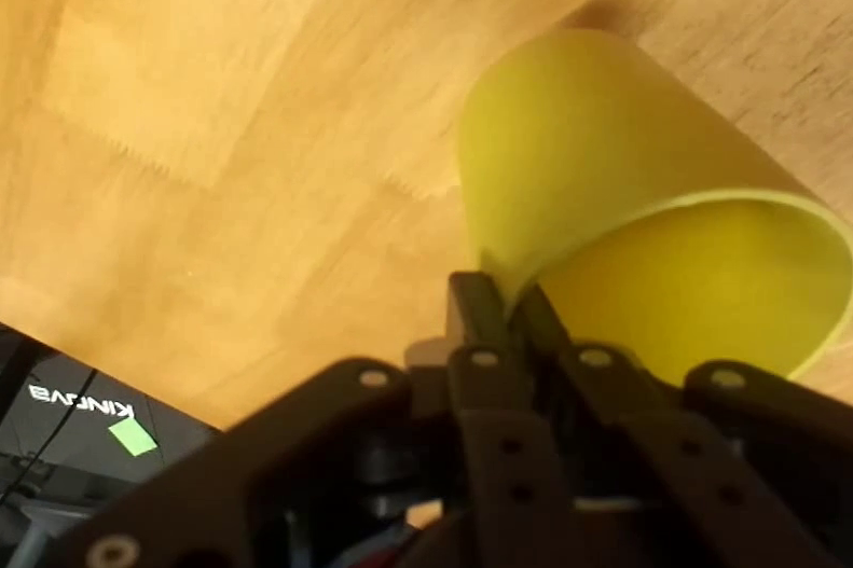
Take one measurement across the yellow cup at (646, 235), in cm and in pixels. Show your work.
Physical span: about 10.1 cm
Opposite edges: (472, 91), (804, 365)
Apparent span = sqrt((804 - 472)^2 + (365 - 91)^2) = 430 px
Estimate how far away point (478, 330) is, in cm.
14.1
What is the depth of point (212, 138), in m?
0.314
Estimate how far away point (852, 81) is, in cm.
22.2
